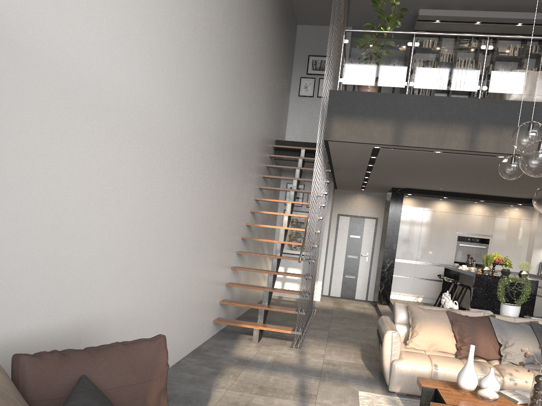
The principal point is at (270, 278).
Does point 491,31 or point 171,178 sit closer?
point 171,178

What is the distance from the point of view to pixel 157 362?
2290 mm

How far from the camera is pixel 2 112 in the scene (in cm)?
210

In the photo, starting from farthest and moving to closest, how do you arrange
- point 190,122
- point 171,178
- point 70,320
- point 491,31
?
1. point 491,31
2. point 190,122
3. point 171,178
4. point 70,320

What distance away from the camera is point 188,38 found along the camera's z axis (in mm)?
4123

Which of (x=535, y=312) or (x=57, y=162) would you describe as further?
(x=535, y=312)

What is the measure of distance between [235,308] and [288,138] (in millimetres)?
4738

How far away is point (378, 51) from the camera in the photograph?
5575 millimetres

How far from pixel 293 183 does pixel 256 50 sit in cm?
228

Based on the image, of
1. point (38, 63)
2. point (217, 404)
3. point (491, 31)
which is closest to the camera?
point (38, 63)

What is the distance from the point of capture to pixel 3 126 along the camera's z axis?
6.94ft

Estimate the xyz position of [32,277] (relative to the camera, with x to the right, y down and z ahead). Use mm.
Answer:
(-1254, -3, 2436)

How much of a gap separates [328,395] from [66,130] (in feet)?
10.2

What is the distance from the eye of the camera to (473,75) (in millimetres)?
5428

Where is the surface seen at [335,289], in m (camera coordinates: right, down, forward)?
(1.61, 0.29, 11.59)

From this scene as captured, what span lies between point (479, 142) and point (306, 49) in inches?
236

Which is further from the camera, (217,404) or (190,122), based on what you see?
(190,122)

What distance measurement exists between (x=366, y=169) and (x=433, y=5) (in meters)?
3.72

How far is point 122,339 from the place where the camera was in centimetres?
355

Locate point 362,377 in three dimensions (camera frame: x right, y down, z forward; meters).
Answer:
(1.00, 1.08, 5.05)

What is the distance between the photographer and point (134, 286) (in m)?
3.65

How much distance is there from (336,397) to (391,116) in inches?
134

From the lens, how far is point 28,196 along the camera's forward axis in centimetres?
233
